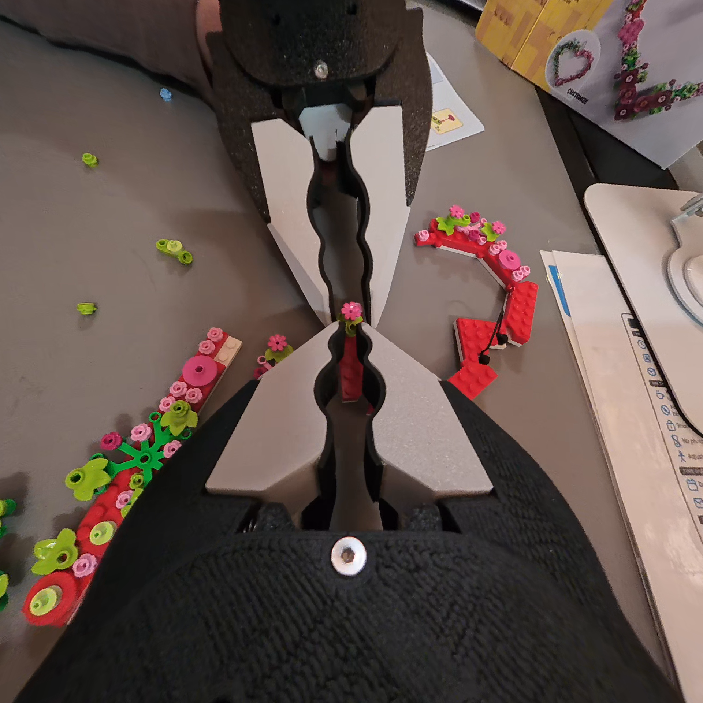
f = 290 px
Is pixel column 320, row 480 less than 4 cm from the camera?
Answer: no
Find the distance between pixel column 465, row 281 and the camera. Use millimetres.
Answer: Close to 207 mm.
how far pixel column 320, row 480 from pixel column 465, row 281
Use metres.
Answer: Approximately 0.180 m.
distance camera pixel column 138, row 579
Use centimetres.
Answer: Its depth is about 5.1 cm.
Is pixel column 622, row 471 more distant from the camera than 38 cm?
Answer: no
